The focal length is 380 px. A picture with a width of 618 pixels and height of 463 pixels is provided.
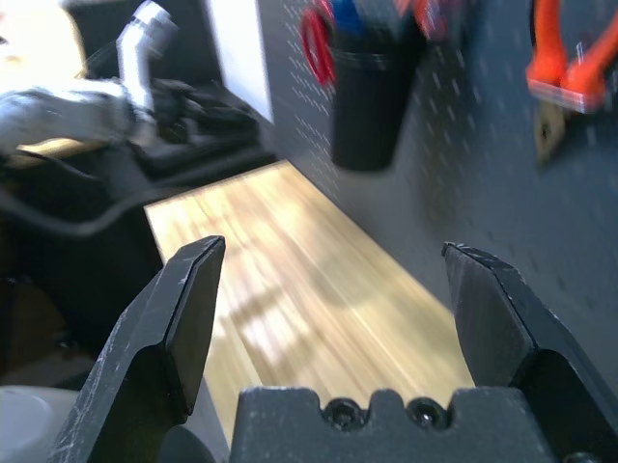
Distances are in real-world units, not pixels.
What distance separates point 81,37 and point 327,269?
1.224 meters

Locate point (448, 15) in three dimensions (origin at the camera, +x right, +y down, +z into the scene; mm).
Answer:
(124, -186, 324)

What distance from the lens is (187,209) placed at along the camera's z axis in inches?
26.99

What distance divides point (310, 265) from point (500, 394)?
49.0 cm

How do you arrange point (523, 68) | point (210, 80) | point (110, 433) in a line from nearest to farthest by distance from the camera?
point (110, 433)
point (523, 68)
point (210, 80)

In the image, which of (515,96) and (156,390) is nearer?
(156,390)

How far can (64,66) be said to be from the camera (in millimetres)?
1113

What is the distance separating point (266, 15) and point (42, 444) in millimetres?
656

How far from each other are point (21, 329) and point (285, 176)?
1.130m

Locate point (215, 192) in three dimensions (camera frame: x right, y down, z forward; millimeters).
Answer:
(-165, -77, 726)

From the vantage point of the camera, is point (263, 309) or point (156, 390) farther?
point (263, 309)

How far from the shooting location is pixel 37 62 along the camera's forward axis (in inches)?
45.60

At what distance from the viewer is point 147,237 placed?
38.14 inches

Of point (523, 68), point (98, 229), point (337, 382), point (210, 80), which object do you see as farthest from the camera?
point (210, 80)

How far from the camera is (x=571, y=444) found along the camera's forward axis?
0.231ft

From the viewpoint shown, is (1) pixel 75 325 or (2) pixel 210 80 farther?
(2) pixel 210 80

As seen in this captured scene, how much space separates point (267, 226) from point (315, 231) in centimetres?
8.0

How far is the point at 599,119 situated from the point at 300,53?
0.434 meters

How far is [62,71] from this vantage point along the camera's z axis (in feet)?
3.461

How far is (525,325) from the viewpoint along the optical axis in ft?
0.269

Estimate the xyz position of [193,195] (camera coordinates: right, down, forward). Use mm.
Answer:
(-207, -71, 724)

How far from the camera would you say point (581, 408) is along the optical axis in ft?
0.227

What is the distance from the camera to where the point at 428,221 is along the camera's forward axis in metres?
0.449
